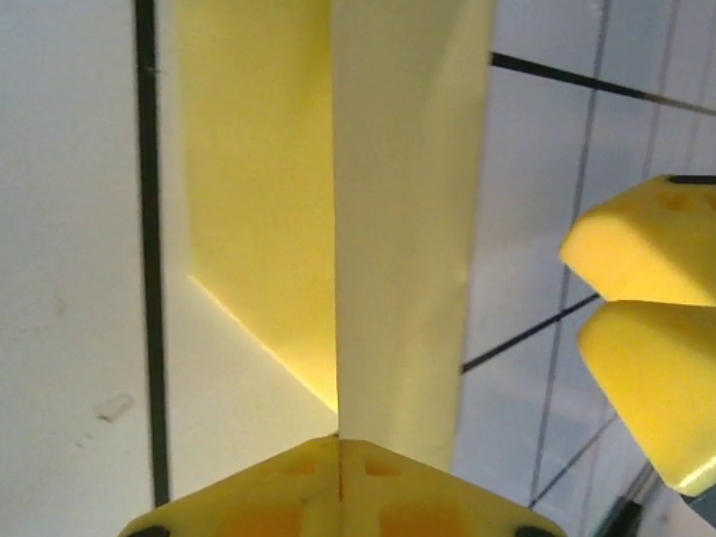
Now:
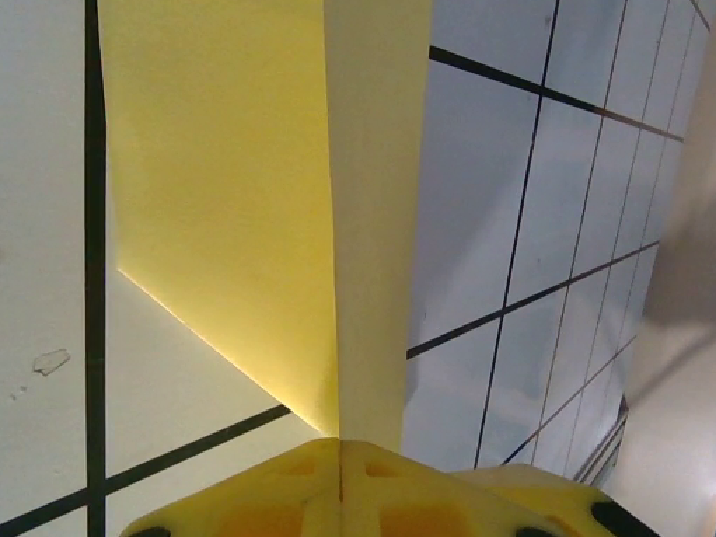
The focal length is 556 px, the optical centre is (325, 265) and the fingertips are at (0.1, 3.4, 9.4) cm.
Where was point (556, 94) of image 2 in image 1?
[611, 86]
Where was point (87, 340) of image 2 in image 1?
[149, 382]
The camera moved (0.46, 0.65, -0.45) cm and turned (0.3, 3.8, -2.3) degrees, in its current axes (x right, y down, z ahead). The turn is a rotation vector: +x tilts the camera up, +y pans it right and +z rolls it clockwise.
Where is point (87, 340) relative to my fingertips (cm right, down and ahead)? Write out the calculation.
Match in image 1: (149, 382)
Lens distortion: small
Without the rotation = (149, 382) rotated by (-0.3, -3.8, 2.3) degrees = (103, 380)
Disparity in y = 380 − 340 = 40 px
Pixels from centre = 380 − 265 = 115 px
Depth = (focal length × move down − pixels from centre × move ahead) ÷ disparity = (556 × 0.65 − 115 × (-0.45)) ÷ 40 = (361.4 − (-51.75)) ÷ 40 = 413.15 ÷ 40 = 10.3 cm
Right of the camera = (x − centre x) × depth ÷ focal length = (87 − 325) × 10.3 ÷ 556 = -4.4 cm
Down from the camera = (y − centre y) × depth ÷ focal length = (340 − 265) × 10.3 ÷ 556 = 1.4 cm
From the fingertips = (right, down, depth) − fingertips = (-4.4, 1.4, 10.3) − (0.1, 3.4, 9.4) = (-4.5, -2.0, 0.9) cm
Is that point where the fingertips would close? no
